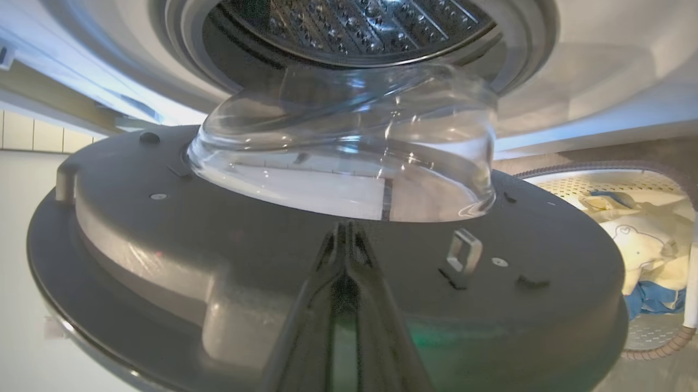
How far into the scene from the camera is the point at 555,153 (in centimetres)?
40.4

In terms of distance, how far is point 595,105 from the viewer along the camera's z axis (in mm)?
240

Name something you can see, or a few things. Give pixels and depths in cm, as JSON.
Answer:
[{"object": "washing machine", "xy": [589, 71], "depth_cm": 19.2}]

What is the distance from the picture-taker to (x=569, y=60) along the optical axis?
0.185m

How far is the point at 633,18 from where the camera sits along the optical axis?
0.134 m

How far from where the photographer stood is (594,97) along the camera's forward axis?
0.227 m

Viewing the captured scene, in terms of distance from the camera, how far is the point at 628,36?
0.149 m

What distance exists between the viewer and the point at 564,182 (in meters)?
0.393

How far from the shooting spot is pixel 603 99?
0.747ft
